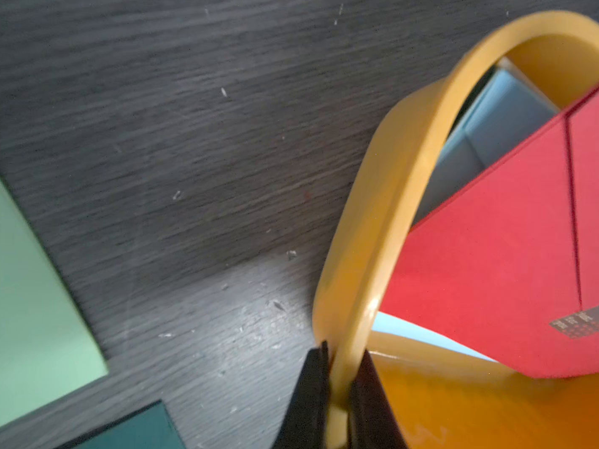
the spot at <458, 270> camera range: 103 mm.
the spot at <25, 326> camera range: 114 mm.
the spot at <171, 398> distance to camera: 135 mm.
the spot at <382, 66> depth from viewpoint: 122 mm.
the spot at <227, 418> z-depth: 144 mm.
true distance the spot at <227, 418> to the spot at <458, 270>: 124 mm.
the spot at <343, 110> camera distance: 123 mm.
